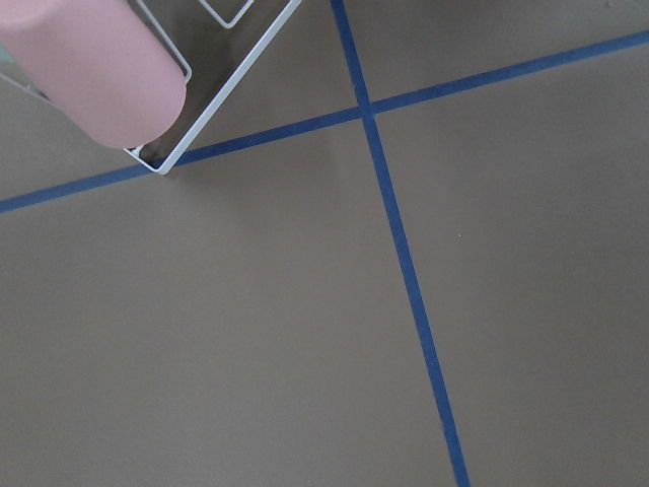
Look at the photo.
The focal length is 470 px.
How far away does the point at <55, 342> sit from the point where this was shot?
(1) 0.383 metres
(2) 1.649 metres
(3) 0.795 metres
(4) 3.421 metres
(1)
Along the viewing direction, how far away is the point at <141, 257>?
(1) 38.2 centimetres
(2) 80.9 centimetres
(1)
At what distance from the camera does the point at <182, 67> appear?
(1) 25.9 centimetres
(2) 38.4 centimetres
(2)
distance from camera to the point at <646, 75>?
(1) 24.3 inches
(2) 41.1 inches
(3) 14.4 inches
(3)
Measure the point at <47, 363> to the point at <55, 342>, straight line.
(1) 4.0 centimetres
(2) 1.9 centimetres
(2)
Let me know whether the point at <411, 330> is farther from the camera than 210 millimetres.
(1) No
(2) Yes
(2)
